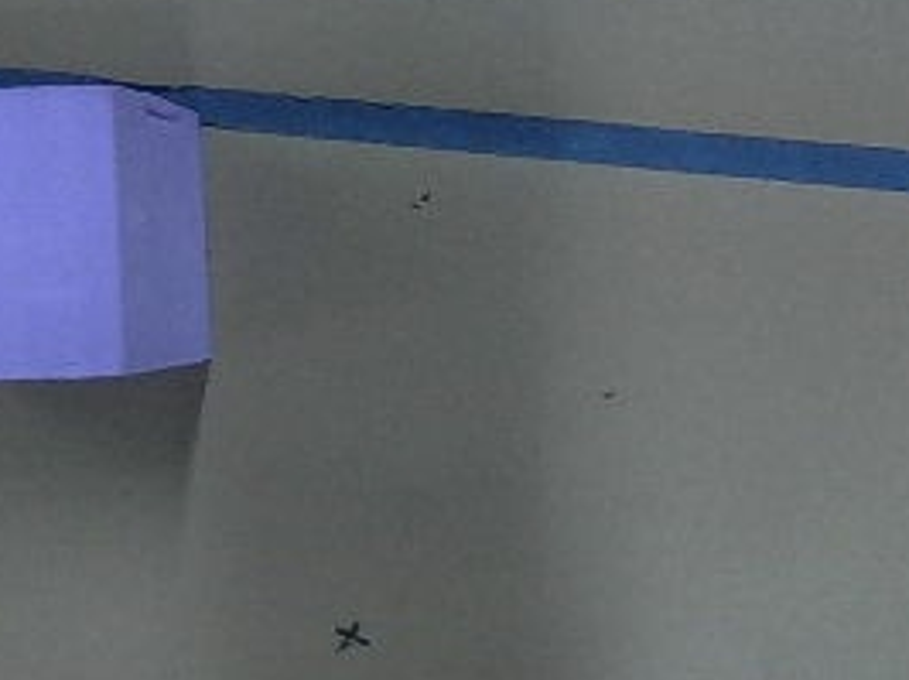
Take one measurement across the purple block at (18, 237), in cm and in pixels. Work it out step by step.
True size ~ 5.9 cm
Edge pixels: (12, 91), (25, 378)
Size in the image = sqrt((25 - 12)**2 + (378 - 91)**2) = 287 px
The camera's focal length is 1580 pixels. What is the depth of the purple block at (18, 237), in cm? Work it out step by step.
Depth = focal length * true size / size in the image = 1580 * 5.9 / 287 = 32.5 cm
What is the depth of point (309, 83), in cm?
38.3
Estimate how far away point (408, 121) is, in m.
0.383
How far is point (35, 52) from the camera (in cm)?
38.4
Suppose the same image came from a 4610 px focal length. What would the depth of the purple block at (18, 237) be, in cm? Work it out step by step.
Depth = focal length * true size / size in the image = 4610 * 5.9 / 287 = 94.8 cm
